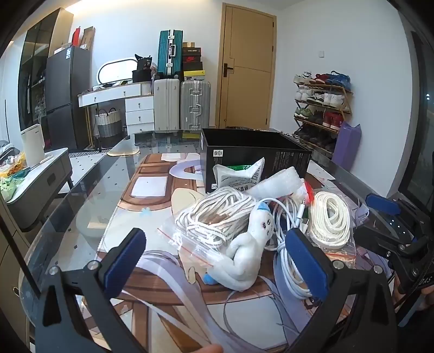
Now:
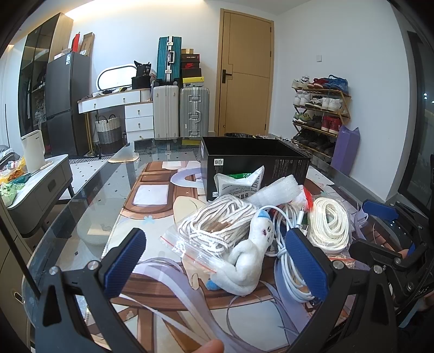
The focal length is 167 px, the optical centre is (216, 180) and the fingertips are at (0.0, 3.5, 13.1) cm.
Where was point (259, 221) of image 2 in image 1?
[259, 214]
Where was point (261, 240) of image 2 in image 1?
[260, 233]
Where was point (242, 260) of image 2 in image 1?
[240, 253]
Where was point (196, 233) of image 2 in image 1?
[193, 225]
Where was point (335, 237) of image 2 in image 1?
[336, 232]
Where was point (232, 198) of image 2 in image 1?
[231, 190]
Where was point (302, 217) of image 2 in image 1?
[302, 210]
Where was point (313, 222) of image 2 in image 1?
[314, 216]
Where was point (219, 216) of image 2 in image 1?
[218, 207]
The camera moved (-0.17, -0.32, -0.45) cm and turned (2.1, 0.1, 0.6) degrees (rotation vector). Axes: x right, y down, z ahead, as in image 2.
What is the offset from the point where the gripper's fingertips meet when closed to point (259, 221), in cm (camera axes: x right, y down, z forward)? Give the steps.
Same point in image 1: (259, 214)
Lens distortion: small
With the camera's turn undone = (259, 214) rotated by (-2.1, -0.1, -0.6) degrees = (259, 220)
Shift in y = 220 - 221 = -1 px, too small to triangulate
Estimated depth ≈ 16.0 cm
Right of the camera ≈ 4.4 cm
Down from the camera ≈ 4.1 cm
From the fingertips = (right, down, depth) - fingertips = (4.4, 4.1, 16.0) - (0.0, 3.5, 13.1) = (4.4, 0.6, 2.9) cm
Between the fingers? no
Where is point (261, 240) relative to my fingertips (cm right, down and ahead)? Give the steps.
Same point in image 1: (260, 233)
Lens distortion: small
With the camera's turn undone = (260, 233) rotated by (-2.1, -0.1, -0.6) degrees = (261, 239)
Shift in y = 239 - 240 = -1 px, too small to triangulate
Estimated depth ≈ 14.8 cm
Right of the camera ≈ 4.3 cm
Down from the camera ≈ 5.7 cm
From the fingertips = (right, down, depth) - fingertips = (4.3, 5.7, 14.8) - (0.0, 3.5, 13.1) = (4.3, 2.2, 1.7) cm
Between the fingers? no
